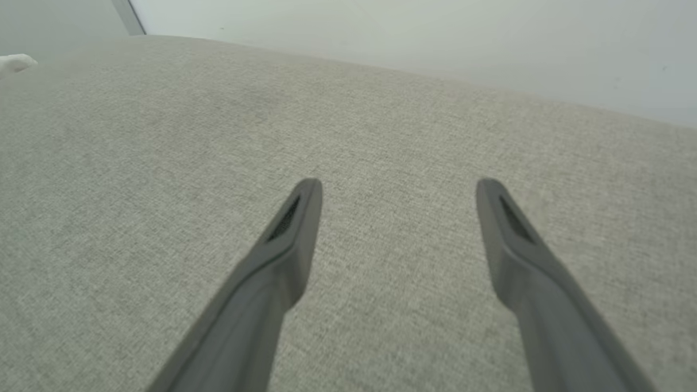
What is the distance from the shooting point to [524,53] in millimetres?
420

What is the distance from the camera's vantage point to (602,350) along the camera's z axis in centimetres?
5.9

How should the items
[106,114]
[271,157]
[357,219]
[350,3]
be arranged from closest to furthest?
1. [357,219]
2. [271,157]
3. [106,114]
4. [350,3]

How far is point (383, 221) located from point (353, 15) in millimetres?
431

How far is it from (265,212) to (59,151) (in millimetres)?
188

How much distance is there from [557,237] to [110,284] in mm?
206

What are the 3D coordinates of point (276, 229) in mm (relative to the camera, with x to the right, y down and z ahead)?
(-16, 7, 92)

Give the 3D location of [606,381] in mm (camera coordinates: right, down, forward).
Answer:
(39, 28, 55)

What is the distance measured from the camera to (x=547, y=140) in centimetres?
22.6

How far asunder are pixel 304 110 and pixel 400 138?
0.274 feet

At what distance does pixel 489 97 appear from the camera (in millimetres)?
291

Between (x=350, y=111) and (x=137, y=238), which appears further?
(x=350, y=111)

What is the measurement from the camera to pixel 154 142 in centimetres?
27.9

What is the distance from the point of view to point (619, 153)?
210 mm

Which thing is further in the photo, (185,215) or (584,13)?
(584,13)

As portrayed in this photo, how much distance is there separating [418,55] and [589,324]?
0.495m

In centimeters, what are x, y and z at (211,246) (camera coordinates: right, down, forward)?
(-6.6, 2.4, 19.8)

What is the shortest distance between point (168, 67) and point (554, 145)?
0.369 metres

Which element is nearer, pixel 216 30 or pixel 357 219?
pixel 357 219

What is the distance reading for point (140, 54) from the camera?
45.7 centimetres

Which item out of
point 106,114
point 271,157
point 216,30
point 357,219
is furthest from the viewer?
point 216,30

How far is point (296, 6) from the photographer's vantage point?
58.1 cm

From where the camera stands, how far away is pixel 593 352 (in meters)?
0.059
